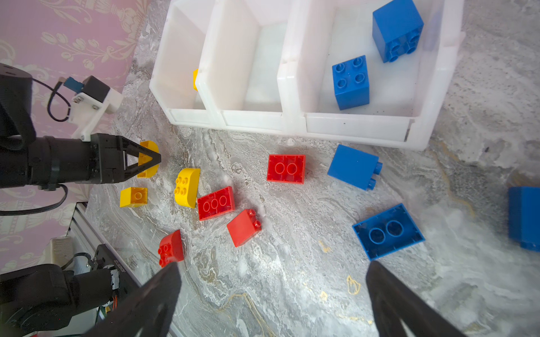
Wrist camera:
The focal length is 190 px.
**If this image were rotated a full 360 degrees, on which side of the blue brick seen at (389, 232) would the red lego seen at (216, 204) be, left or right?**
Left

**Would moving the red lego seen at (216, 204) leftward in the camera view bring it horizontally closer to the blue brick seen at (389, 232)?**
No

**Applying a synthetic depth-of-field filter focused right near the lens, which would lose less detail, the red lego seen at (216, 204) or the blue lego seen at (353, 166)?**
The blue lego

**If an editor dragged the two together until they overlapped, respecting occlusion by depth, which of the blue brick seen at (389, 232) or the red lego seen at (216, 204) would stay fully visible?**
The blue brick

